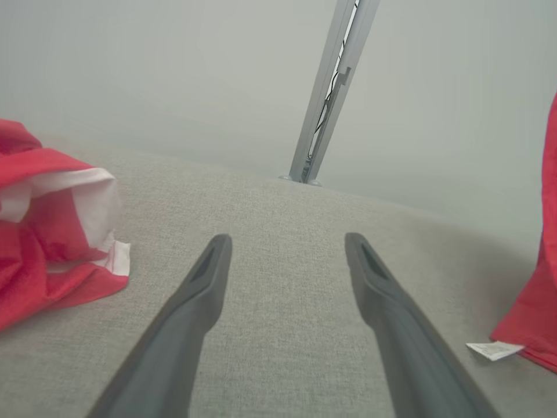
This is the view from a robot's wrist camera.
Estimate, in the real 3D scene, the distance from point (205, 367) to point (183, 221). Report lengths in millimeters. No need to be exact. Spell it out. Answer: one hundred thirty-one millimetres
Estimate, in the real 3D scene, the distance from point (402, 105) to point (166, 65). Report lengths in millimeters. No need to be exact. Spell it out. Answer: four hundred eighty-six millimetres
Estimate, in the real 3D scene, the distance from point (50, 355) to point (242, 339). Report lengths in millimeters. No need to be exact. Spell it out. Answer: one hundred millimetres
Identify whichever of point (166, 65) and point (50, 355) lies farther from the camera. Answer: point (166, 65)
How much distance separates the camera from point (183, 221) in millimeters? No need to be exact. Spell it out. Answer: two hundred fifty-nine millimetres
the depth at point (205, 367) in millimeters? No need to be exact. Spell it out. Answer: one hundred sixty-two millimetres
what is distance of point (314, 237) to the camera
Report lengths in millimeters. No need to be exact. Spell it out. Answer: two hundred eighty-five millimetres
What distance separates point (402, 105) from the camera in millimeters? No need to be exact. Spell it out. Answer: five hundred ninety-two millimetres
